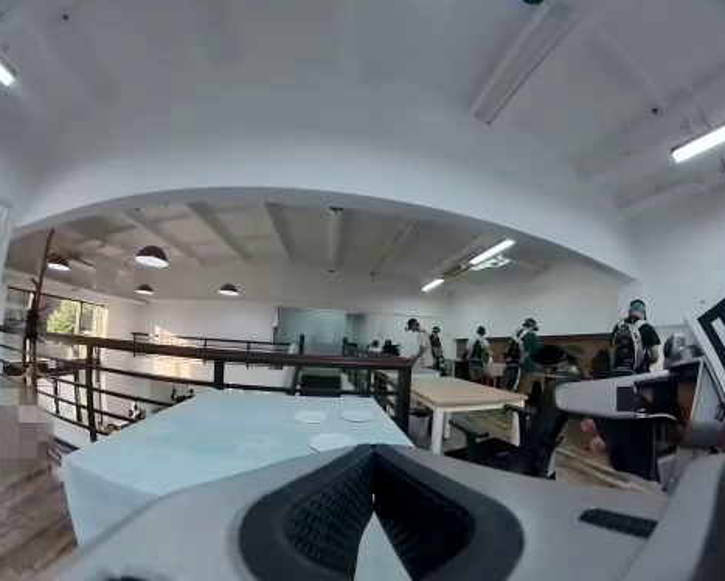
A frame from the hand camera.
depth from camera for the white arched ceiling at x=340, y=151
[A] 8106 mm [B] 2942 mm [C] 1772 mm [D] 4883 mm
[C]
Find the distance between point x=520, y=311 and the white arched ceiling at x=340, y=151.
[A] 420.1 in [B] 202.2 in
[B]
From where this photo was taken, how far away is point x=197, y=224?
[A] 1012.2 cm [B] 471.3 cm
[B]
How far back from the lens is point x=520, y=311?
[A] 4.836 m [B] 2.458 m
[A]
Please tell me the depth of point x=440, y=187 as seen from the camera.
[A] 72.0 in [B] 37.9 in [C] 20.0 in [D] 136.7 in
[A]
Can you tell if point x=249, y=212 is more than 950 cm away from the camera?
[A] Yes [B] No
[B]
